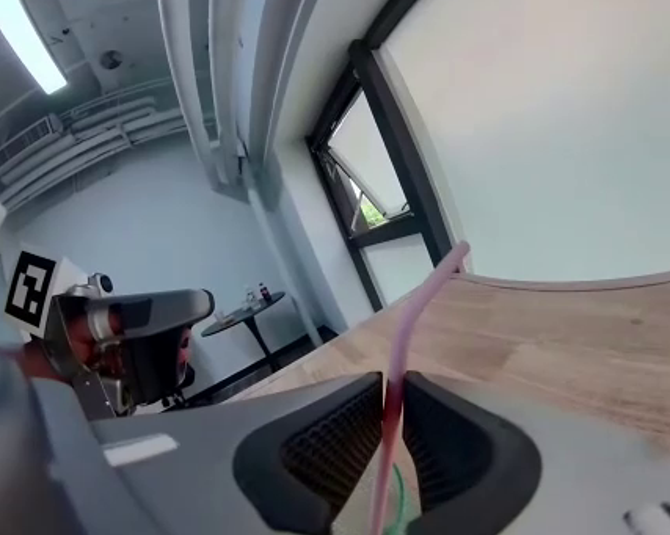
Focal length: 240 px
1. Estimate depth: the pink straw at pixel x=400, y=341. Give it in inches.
3.9
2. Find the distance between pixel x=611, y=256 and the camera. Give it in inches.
15.1
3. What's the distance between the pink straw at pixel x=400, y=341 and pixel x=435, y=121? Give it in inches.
38.6
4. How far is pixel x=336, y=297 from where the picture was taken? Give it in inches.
70.1
